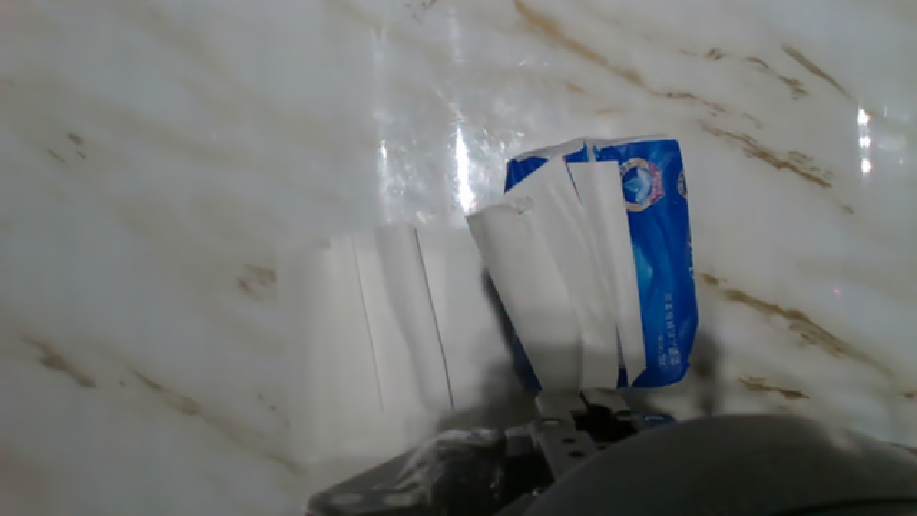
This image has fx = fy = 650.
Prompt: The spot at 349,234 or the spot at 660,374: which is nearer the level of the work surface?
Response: The spot at 349,234

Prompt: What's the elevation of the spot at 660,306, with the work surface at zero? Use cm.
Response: 4.6 cm

